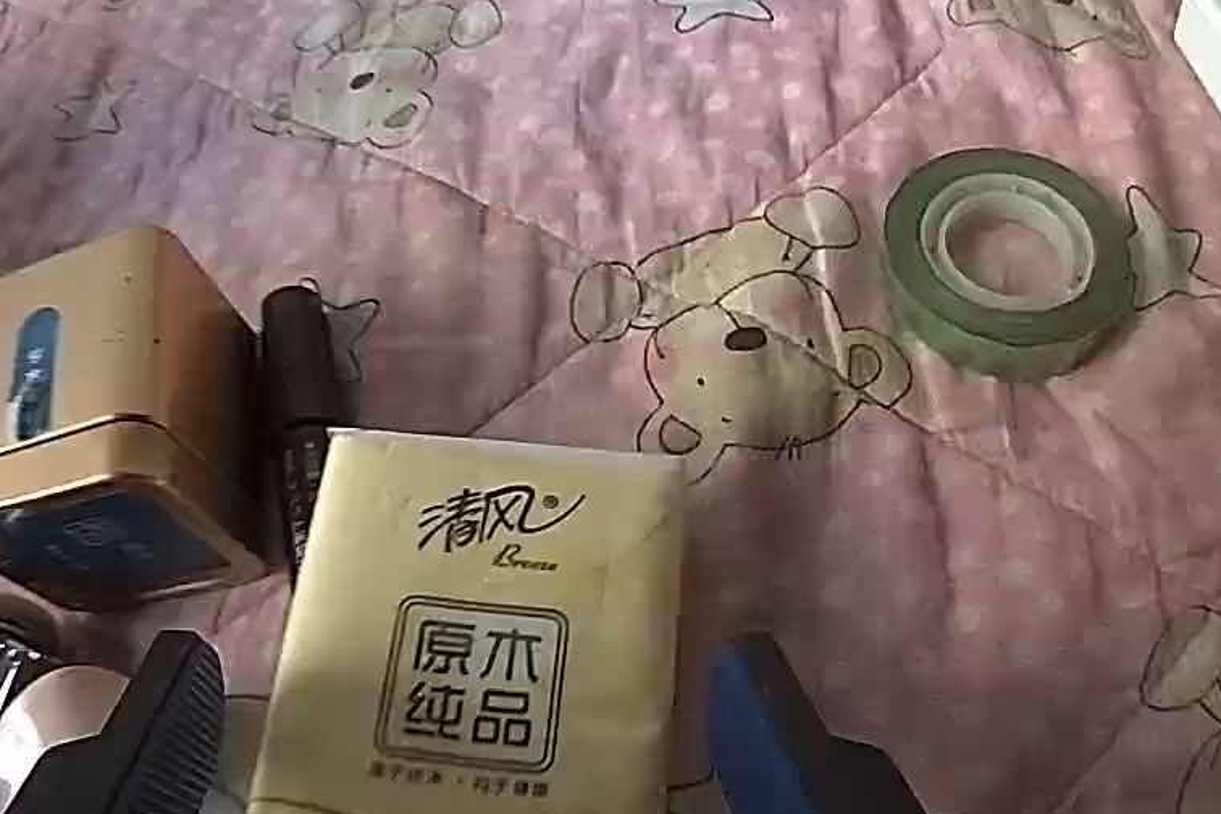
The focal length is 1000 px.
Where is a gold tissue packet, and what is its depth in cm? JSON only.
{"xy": [467, 722], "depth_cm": 12.2}
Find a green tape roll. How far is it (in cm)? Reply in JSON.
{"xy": [1007, 336], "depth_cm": 15.4}
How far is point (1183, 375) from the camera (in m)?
0.14
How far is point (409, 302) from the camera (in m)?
0.20
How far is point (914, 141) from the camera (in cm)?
18.7
